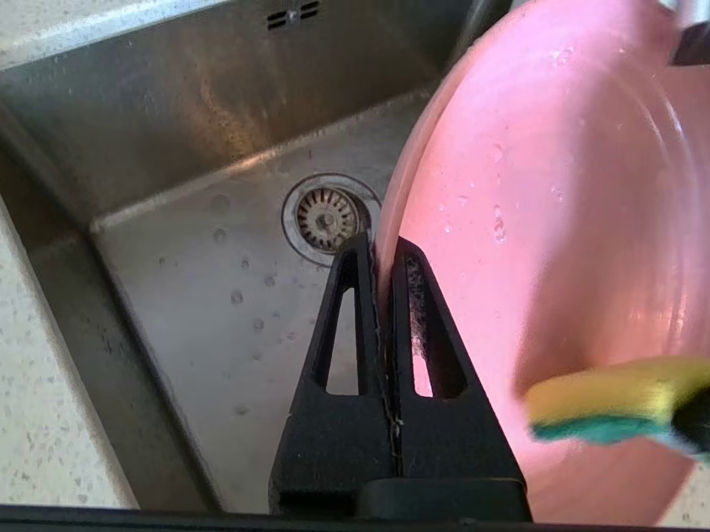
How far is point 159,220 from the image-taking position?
1.580 feet

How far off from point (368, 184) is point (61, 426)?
15.94 inches

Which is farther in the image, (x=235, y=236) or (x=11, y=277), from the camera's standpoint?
(x=235, y=236)

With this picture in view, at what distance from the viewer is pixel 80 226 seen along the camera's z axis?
442mm

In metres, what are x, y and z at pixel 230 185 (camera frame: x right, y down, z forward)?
(-0.133, -0.087, 0.512)

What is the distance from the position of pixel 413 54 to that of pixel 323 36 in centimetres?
14.2

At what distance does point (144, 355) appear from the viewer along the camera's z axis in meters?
0.430

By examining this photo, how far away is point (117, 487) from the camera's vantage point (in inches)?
8.38

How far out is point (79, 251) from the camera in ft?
1.321

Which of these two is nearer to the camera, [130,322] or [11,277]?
[11,277]

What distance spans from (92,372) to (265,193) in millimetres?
294

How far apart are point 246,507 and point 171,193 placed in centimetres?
31.2

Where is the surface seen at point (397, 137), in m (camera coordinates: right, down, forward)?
(0.051, -0.155, 0.582)

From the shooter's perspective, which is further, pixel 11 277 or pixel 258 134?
pixel 258 134

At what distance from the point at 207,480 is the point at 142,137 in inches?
11.99

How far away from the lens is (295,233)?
0.510 meters

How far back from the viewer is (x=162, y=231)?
0.478 metres

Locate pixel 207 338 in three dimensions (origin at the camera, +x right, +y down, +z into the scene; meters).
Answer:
(-0.140, 0.069, 0.451)

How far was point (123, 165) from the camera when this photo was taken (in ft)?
1.400

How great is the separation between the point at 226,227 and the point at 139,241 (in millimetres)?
87

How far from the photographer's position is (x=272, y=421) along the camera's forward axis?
0.439m
